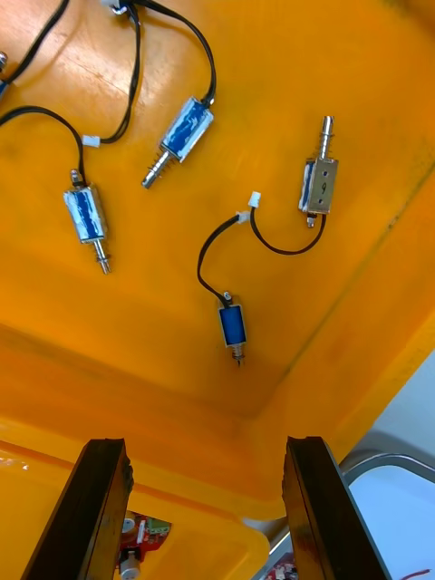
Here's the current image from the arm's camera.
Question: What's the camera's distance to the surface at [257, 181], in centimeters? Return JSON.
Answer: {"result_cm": 21.0}

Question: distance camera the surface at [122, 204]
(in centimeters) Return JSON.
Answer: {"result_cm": 20.8}

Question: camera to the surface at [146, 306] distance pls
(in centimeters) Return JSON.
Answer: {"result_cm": 23.2}

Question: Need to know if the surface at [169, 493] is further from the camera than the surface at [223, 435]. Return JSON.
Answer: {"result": false}

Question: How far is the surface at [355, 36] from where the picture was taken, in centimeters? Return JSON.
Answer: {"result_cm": 18.7}

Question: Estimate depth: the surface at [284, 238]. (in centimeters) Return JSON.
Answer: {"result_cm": 22.4}

